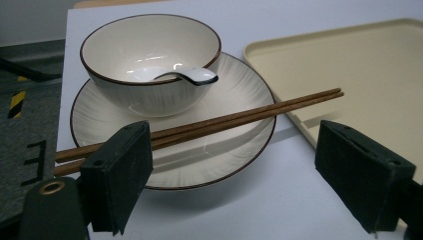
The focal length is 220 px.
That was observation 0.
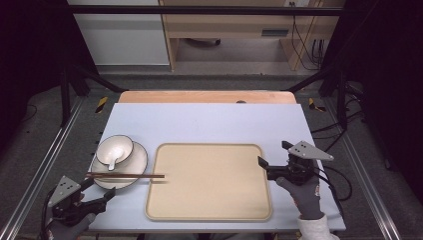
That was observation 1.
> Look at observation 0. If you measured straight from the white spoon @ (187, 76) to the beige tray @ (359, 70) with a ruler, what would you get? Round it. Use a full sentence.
Going straight from the white spoon @ (187, 76) to the beige tray @ (359, 70) covers 28 cm.
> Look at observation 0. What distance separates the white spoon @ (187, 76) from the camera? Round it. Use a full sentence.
The distance from the camera to the white spoon @ (187, 76) is 13 cm.
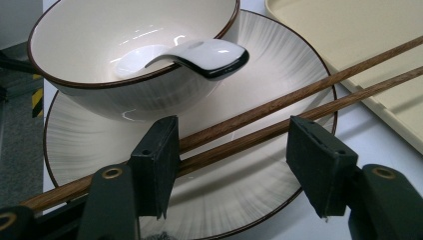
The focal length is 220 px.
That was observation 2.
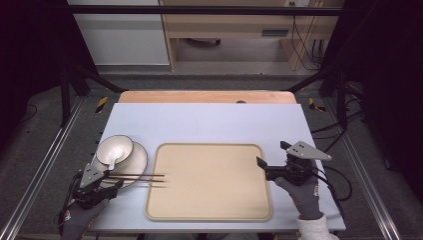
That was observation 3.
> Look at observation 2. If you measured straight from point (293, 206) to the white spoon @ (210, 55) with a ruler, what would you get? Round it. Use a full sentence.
The estimated distance from the white spoon @ (210, 55) to point (293, 206) is 10 cm.
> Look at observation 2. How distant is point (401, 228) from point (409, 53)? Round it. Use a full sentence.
The distance of point (409, 53) from point (401, 228) is about 19 cm.
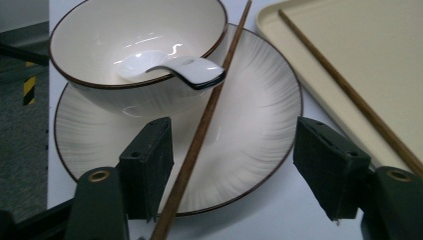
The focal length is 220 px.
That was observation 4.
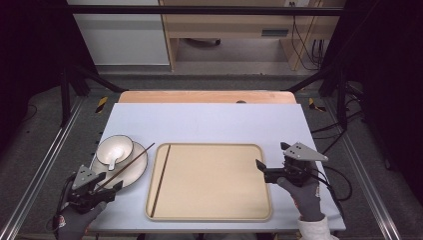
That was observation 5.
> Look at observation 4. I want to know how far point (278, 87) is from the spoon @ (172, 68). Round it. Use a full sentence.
The Euclidean distance from point (278, 87) to the spoon @ (172, 68) measures 11 cm.
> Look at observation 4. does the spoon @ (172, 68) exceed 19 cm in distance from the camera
No.
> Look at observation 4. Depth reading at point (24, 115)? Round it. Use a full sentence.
From the lens, point (24, 115) is about 102 cm away.
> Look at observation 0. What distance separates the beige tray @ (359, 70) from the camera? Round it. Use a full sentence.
The distance between the lens and the beige tray @ (359, 70) is 30 cm.
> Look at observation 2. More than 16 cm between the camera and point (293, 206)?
No.
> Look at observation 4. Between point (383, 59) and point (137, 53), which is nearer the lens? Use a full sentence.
Looking at point (137, 53) and point (383, 59), the camera sits closer to point (137, 53).
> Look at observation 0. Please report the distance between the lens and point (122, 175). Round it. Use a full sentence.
From where the picture was taken, point (122, 175) is about 7 cm away.
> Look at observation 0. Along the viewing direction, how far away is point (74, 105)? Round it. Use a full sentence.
The distance from the camera to point (74, 105) is 18 cm.
